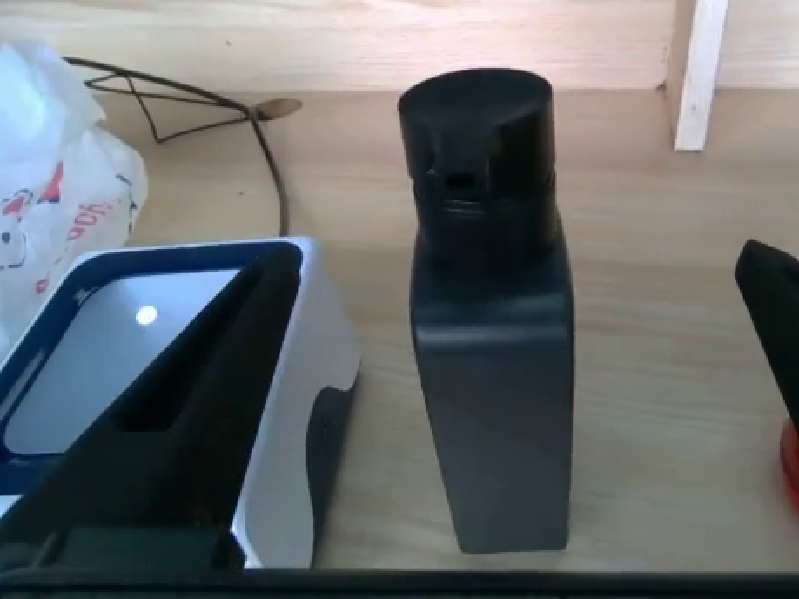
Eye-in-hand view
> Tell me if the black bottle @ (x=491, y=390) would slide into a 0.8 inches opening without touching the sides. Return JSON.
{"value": false}
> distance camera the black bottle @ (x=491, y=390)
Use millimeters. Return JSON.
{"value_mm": 128}
